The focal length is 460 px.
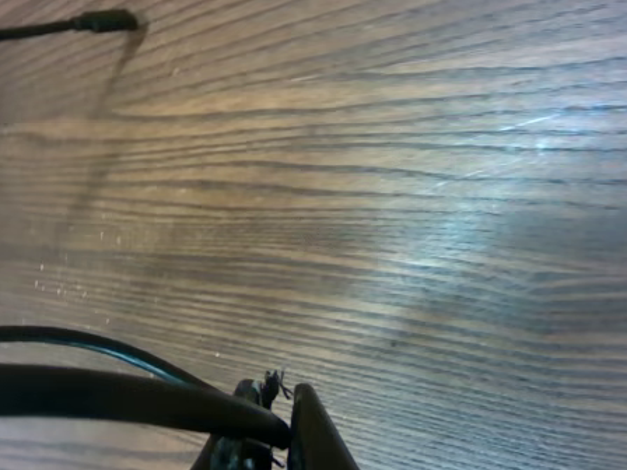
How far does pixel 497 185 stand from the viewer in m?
0.154

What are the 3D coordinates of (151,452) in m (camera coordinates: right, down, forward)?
(-0.080, 0.108, 0.220)

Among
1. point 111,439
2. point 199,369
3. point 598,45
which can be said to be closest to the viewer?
point 598,45

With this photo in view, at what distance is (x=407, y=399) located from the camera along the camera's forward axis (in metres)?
0.167

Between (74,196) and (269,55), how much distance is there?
0.135 metres

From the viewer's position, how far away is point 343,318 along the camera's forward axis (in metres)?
0.177

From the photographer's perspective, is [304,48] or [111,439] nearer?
[304,48]

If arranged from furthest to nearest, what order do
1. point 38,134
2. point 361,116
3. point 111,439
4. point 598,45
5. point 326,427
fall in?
point 38,134, point 111,439, point 361,116, point 598,45, point 326,427

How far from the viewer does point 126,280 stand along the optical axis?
226mm

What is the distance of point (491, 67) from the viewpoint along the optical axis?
0.155 meters

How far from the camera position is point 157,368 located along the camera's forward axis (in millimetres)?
216

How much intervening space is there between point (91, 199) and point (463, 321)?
0.631 feet

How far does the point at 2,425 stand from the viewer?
0.273m

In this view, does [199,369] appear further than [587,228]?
Yes

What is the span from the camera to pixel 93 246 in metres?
0.236

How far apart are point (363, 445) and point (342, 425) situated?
1.0 centimetres

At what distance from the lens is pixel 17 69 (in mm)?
261

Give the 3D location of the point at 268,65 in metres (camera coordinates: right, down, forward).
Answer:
(-0.019, -0.071, 0.190)

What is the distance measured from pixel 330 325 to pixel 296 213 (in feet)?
0.154

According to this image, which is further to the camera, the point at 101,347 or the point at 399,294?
the point at 101,347

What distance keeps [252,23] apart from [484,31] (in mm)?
94

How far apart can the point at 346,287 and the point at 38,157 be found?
0.199m

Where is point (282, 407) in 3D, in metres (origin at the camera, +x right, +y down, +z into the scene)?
(-0.013, 0.072, 0.189)
